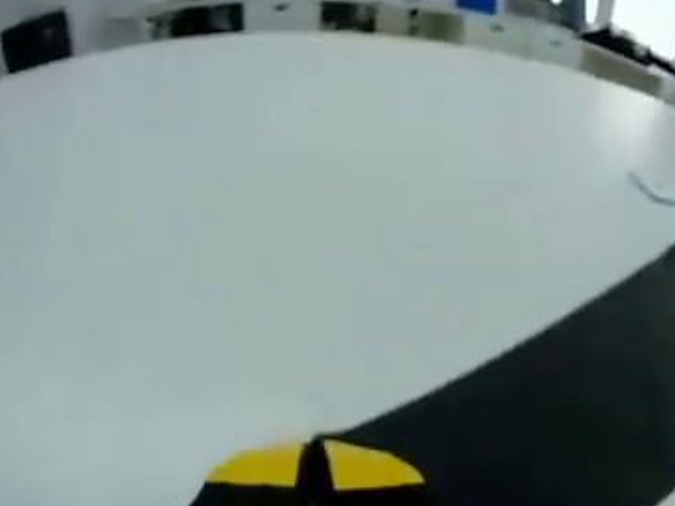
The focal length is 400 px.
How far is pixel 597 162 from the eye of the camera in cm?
35.1

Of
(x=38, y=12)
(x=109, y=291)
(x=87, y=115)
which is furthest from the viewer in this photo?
(x=38, y=12)

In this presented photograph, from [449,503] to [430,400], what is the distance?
0.04 meters

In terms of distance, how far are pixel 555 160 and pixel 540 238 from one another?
0.492 feet

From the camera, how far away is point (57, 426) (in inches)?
4.83

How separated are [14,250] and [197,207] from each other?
13.6cm

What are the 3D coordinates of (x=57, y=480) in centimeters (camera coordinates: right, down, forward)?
(-10.6, 8.6, 10.5)

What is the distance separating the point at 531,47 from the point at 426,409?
2368mm

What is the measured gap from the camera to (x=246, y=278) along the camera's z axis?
195 millimetres

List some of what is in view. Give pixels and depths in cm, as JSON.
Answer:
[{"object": "dark sleeve", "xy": [595, 416], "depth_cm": 13.7}]

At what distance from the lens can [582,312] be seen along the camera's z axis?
186mm

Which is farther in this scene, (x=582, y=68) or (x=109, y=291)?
(x=582, y=68)

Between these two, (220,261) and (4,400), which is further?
(220,261)

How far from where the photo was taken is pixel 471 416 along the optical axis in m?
0.14

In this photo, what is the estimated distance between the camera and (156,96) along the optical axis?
0.42 meters

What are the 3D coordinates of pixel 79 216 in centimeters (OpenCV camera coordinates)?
(-17.6, -2.8, 23.1)

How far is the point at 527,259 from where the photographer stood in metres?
0.22

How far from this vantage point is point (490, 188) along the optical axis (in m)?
0.28
